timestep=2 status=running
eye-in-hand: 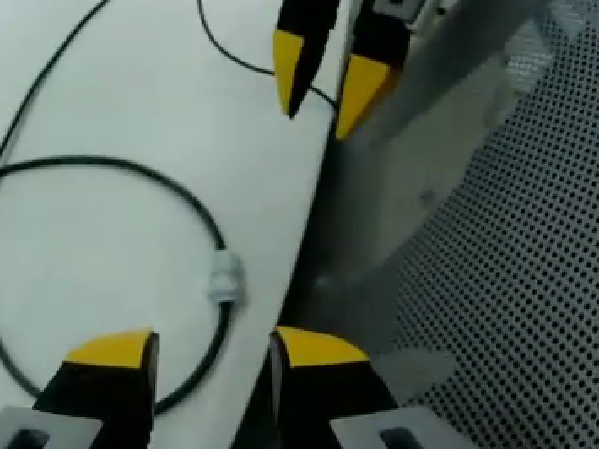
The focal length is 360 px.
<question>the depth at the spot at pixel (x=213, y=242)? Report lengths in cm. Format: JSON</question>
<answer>{"result_cm": 22.7}</answer>
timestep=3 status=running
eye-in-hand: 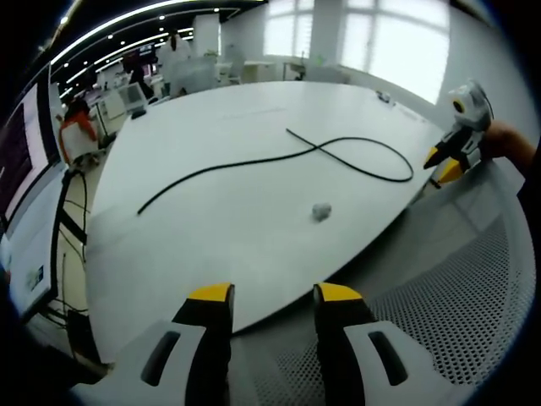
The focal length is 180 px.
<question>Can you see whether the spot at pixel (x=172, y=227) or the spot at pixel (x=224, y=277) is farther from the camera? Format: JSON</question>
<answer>{"result": "spot at pixel (x=172, y=227)"}</answer>
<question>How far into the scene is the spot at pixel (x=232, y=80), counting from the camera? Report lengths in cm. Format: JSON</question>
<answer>{"result_cm": 242.2}</answer>
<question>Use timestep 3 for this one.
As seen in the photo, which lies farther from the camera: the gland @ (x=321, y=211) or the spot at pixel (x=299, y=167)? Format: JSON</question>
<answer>{"result": "spot at pixel (x=299, y=167)"}</answer>
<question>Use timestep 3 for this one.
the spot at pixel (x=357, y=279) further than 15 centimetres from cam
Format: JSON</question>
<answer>{"result": true}</answer>
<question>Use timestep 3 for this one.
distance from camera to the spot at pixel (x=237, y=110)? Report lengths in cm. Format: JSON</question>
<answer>{"result_cm": 62.2}</answer>
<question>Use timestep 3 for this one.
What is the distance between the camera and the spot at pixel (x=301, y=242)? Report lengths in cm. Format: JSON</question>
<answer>{"result_cm": 26.3}</answer>
